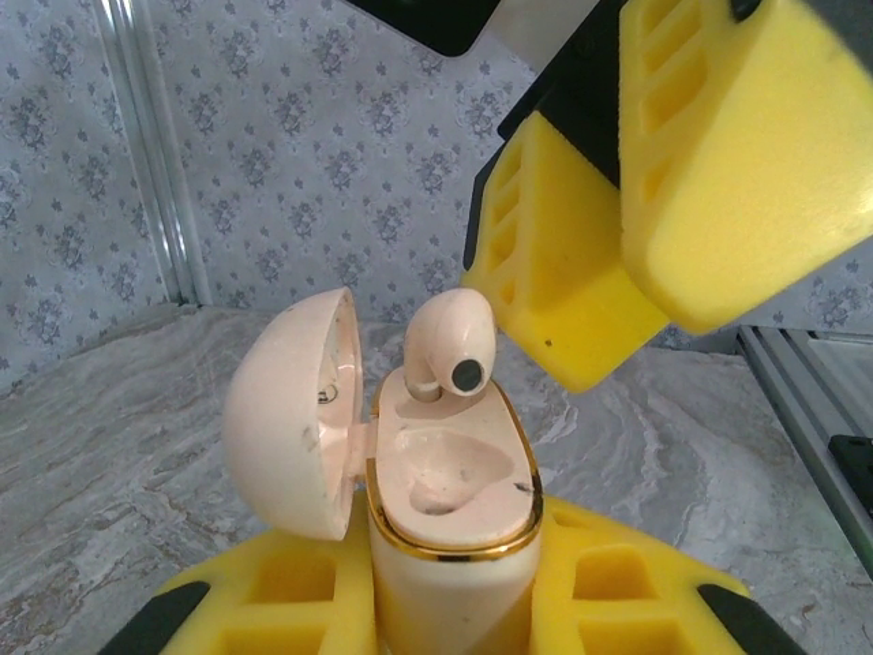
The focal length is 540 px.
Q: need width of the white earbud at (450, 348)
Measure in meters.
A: I'd estimate 0.013 meters.
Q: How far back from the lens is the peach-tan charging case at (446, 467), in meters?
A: Its depth is about 0.070 meters.
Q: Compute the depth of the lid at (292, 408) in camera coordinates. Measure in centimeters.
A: 6.2 centimeters, roughly.
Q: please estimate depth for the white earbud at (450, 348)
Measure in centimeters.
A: Close to 7.2 centimeters.
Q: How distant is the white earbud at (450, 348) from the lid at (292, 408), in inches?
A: It comes to 0.9 inches.
